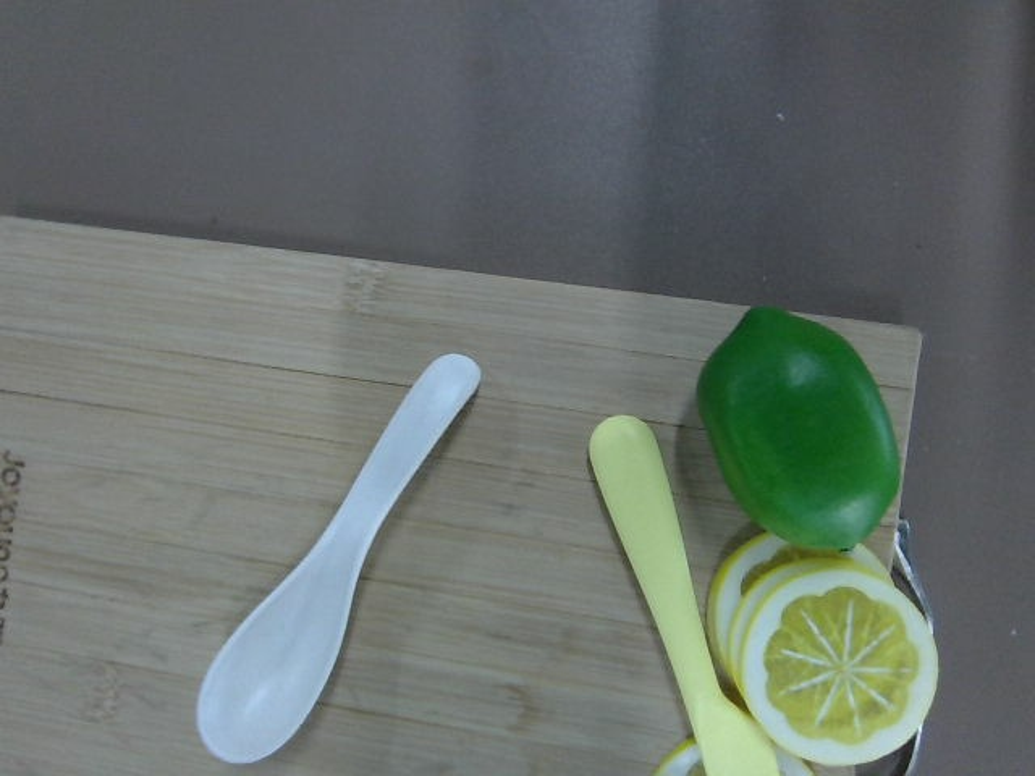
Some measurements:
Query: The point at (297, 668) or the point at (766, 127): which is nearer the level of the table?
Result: The point at (766, 127).
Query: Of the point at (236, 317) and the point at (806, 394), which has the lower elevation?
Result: The point at (236, 317).
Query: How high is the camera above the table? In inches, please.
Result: 11 inches.
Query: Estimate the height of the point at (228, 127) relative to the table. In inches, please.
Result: 0 inches.
